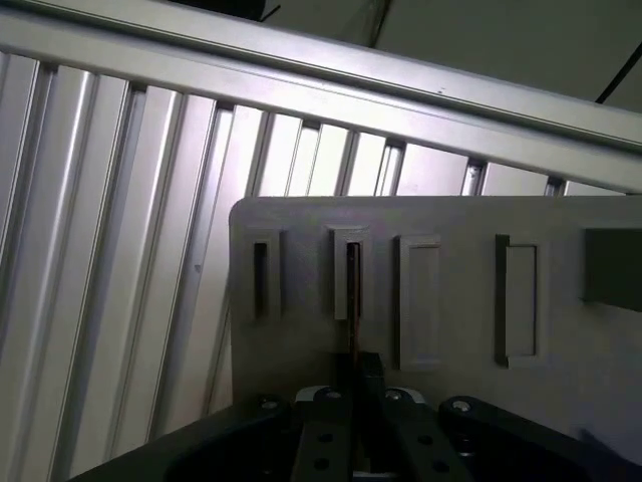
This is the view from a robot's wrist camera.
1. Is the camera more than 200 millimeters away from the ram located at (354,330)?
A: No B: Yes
A: No
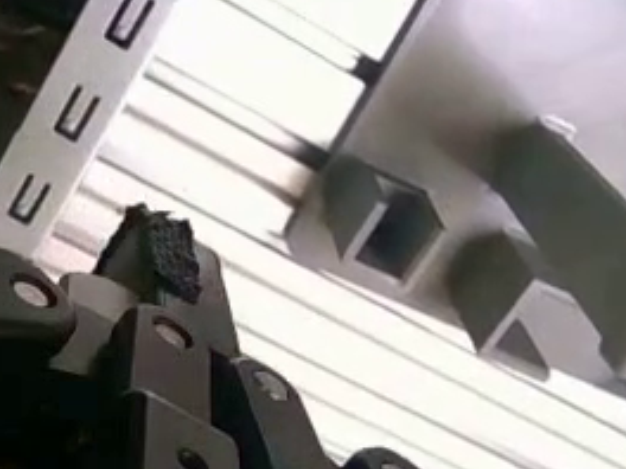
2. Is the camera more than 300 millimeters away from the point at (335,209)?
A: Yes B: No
A: Yes
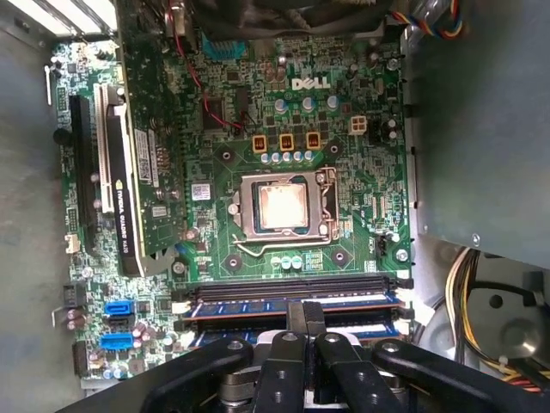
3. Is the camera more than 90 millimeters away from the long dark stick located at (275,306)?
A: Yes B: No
A: Yes
